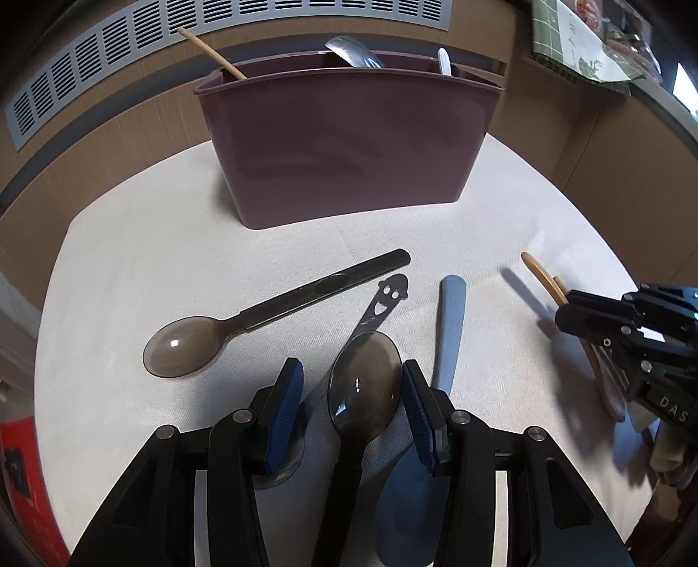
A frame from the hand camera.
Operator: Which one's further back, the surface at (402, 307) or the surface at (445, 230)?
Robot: surface at (445, 230)
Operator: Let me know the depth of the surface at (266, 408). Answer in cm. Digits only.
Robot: 8.0
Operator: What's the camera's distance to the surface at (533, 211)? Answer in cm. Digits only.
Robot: 20.6
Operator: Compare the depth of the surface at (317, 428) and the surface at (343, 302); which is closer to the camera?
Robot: surface at (317, 428)
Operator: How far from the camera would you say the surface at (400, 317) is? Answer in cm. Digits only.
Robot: 14.3
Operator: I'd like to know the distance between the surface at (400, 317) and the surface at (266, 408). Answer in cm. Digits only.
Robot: 8.7
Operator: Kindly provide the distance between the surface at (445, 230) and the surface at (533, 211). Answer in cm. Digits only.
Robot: 11.6
